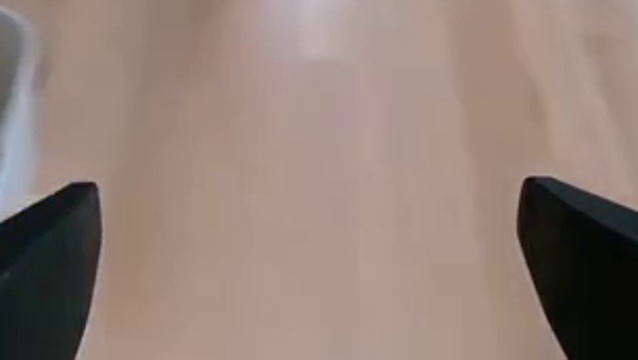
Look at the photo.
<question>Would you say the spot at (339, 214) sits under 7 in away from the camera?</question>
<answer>No</answer>
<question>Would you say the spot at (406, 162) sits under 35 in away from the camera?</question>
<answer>Yes</answer>
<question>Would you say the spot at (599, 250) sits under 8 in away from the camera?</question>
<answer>Yes</answer>
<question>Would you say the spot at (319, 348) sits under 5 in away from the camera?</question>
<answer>No</answer>
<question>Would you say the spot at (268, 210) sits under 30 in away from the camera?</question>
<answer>Yes</answer>
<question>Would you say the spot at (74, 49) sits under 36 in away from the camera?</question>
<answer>Yes</answer>
